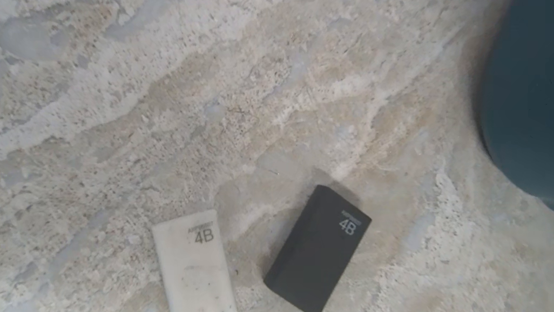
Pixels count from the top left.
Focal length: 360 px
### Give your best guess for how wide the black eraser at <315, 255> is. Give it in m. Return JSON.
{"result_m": 0.026}

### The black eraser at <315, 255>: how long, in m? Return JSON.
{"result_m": 0.043}

